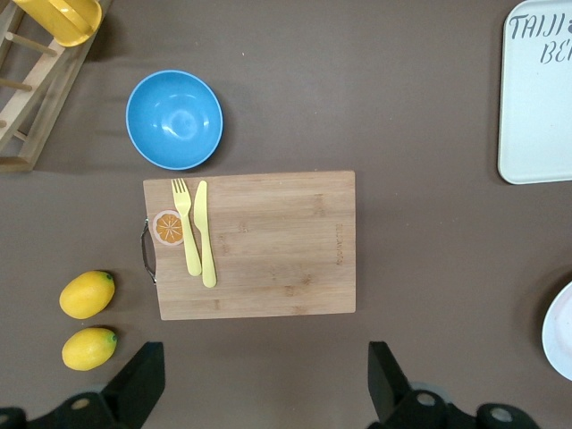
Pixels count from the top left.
How far off is the surface at x=435, y=372 from whoever took this picture? Report lengths in mm. -> 615 mm.
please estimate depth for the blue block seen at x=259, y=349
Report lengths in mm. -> No blue block in view.
